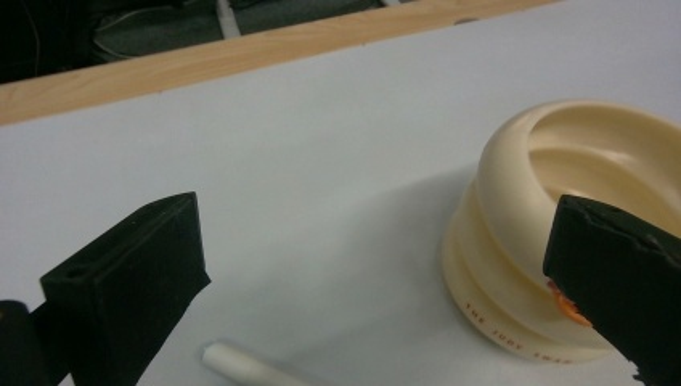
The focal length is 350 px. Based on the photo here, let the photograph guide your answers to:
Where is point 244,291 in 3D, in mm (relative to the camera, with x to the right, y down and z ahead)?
(-56, 58, 205)

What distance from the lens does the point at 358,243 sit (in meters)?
0.22

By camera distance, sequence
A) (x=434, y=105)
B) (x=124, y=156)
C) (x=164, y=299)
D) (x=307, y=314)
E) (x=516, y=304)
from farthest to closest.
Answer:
(x=434, y=105) > (x=124, y=156) > (x=307, y=314) > (x=516, y=304) > (x=164, y=299)

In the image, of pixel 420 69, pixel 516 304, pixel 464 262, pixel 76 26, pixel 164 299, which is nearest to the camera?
pixel 164 299

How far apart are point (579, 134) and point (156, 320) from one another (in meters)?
0.19

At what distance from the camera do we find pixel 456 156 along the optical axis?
0.27 metres

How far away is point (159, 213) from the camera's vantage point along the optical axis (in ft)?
0.24

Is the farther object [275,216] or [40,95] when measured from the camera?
[40,95]

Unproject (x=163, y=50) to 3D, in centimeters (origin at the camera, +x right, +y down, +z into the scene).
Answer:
(-74.4, -59.8, 145.0)

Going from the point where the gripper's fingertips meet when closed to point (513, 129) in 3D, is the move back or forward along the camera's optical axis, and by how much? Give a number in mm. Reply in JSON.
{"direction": "forward", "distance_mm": 35}

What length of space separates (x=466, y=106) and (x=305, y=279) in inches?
7.90

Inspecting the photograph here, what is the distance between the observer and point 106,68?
14.27 inches

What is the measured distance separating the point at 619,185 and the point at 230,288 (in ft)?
0.71

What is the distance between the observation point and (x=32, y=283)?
207 mm

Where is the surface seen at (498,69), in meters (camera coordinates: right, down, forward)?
(0.150, -0.117, 0.330)

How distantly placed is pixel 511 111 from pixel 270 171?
8.19 inches

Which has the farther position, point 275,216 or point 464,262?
point 275,216

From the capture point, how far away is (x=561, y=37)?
362mm

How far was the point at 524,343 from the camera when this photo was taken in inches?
6.47

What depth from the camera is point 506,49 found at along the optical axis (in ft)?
1.15

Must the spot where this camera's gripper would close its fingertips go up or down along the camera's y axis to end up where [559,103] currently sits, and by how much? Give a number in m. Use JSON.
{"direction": "up", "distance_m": 0.048}

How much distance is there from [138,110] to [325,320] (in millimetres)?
239

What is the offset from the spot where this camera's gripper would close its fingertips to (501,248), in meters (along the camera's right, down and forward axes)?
(0.056, 0.015, 0.028)

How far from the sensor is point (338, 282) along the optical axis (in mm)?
208

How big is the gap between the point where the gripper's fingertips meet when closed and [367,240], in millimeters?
113

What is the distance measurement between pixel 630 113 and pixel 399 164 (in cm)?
13.8

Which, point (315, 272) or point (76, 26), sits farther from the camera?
point (76, 26)
